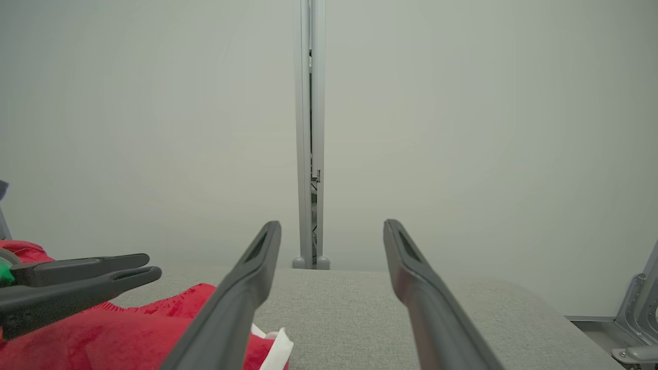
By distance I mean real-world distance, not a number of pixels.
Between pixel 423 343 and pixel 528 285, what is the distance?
868 mm

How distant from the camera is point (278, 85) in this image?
0.618m

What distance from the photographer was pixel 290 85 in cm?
61.9

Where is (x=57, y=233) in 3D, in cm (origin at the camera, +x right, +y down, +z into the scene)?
(-83.2, 15.3, 75.3)

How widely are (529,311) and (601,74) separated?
1.942ft

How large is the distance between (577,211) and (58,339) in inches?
38.43

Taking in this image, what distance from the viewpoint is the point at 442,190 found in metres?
0.662

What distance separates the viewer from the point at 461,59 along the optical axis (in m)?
0.584

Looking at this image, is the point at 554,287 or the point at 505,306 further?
the point at 554,287

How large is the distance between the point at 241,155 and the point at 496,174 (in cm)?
65.3

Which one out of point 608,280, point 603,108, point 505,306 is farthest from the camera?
point 608,280

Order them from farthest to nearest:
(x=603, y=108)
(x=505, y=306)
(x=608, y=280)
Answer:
(x=608, y=280) → (x=603, y=108) → (x=505, y=306)

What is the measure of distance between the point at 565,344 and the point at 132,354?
0.458m

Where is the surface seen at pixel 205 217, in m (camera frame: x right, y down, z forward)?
(-0.345, 0.096, 0.718)

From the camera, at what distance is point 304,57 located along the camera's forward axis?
599 millimetres

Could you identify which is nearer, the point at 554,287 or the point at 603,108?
the point at 603,108

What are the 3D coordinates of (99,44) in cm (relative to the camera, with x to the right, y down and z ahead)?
(-55.8, -34.0, 59.9)

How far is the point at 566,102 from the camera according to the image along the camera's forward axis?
583mm

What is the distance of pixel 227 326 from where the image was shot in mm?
65

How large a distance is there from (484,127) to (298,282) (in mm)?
557

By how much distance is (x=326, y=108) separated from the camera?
0.639m

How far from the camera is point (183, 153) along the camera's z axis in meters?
0.673

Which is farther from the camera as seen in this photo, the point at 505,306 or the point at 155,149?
the point at 155,149
